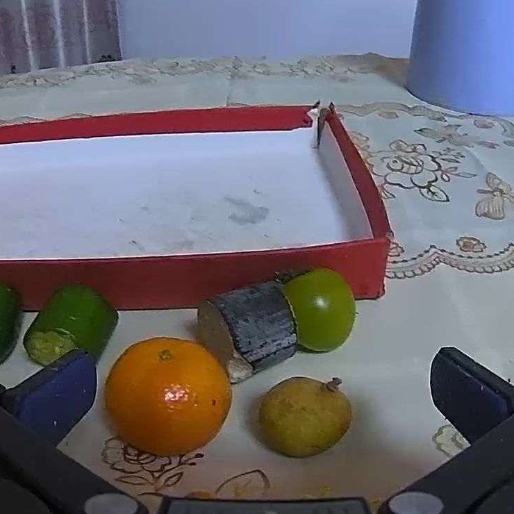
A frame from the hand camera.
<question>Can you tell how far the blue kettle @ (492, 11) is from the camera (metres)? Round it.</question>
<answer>0.47 metres</answer>
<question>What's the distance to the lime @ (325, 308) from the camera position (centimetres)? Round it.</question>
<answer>21 centimetres</answer>
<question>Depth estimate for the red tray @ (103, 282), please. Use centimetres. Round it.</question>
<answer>23 centimetres</answer>
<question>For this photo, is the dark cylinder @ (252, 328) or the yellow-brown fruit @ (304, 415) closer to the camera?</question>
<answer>The yellow-brown fruit</answer>
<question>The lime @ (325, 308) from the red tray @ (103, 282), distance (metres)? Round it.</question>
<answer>0.10 metres</answer>
